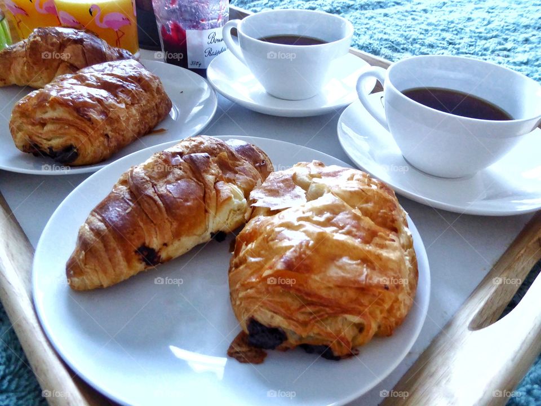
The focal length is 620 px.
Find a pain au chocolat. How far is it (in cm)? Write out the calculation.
Location: (320, 264)
Opposite edges: (253, 360), (378, 181)
Size in pixels = √((378 - 253)² + (360 - 181)²) = 218 px
Actual size ≈ 11.5 cm
Distance = focal length × actual size / size in pixels = 620 × 11.5 / 218 = 32.7 cm
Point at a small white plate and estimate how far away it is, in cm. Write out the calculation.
Location: (266, 103)
Opposite edges: (210, 83), (371, 89)
Size in pixels = √((371 - 210)² + (89 - 83)²) = 161 px
Actual size ≈ 13.0 cm
Distance = focal length × actual size / size in pixels = 620 × 13.0 / 161 = 50.1 cm
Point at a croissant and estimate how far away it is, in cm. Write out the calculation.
Location: (165, 210)
Opposite edges: (66, 272), (260, 150)
Size in pixels = √((260 - 66)² + (272 - 150)²) = 229 px
Actual size ≈ 13.5 cm
Distance = focal length × actual size / size in pixels = 620 × 13.5 / 229 = 36.6 cm
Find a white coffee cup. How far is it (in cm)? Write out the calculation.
Location: (289, 59)
Opposite edges: (227, 48), (348, 50)
Size in pixels = √((348 - 227)² + (50 - 48)²) = 121 px
Actual size ≈ 9.3 cm
Distance = focal length × actual size / size in pixels = 620 × 9.3 / 121 = 47.7 cm
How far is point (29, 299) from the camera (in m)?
0.332
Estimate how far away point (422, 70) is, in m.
0.434
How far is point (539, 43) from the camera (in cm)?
60.3
